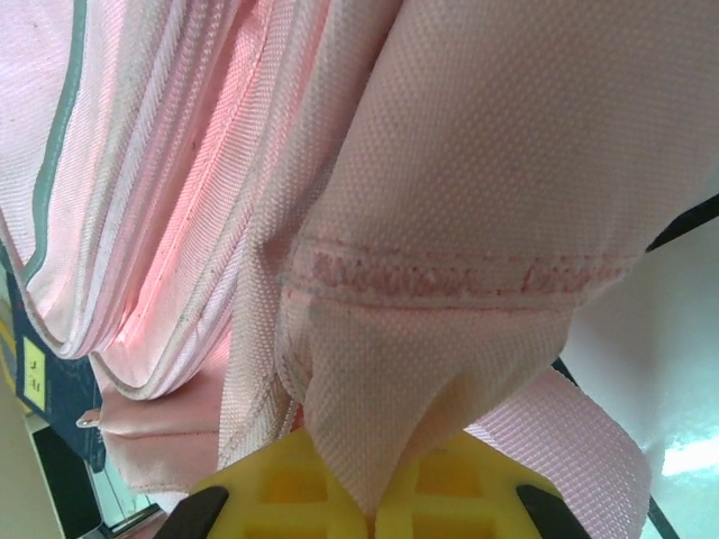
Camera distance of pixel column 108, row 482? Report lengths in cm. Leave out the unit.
46.5
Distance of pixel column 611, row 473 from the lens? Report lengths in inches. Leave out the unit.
3.7
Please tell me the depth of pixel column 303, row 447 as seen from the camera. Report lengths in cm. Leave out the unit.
7.3
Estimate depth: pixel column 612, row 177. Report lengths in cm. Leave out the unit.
6.1
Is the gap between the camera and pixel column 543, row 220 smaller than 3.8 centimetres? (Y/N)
N
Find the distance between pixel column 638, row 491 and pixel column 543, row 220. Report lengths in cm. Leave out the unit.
7.5
